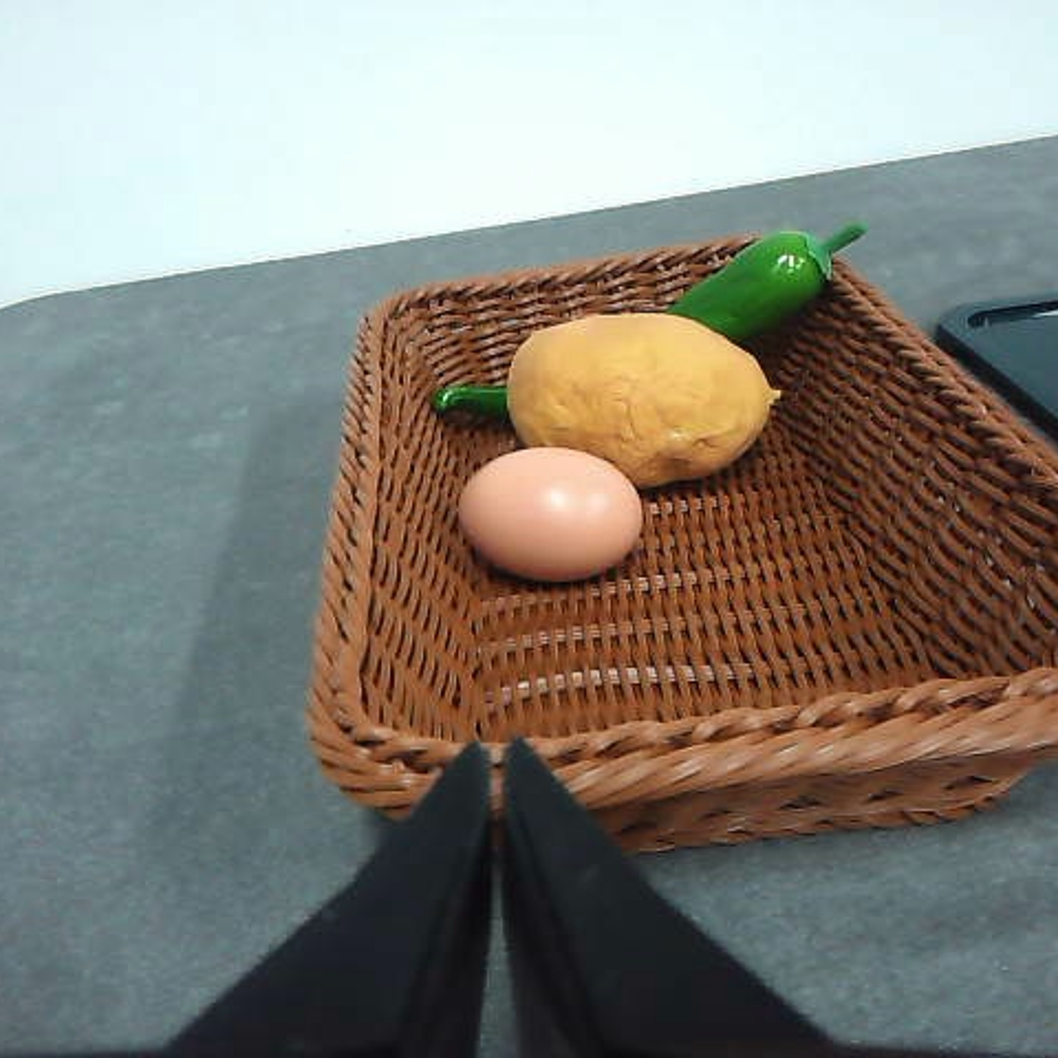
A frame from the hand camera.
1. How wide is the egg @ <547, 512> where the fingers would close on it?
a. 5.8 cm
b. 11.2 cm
a. 5.8 cm
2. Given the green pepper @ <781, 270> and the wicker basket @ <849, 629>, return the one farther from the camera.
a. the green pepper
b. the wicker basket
a. the green pepper
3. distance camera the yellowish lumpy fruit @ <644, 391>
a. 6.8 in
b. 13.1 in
b. 13.1 in
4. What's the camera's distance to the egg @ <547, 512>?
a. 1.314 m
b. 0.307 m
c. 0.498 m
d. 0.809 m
b. 0.307 m
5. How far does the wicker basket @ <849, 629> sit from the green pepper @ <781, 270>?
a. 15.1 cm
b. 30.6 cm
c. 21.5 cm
a. 15.1 cm
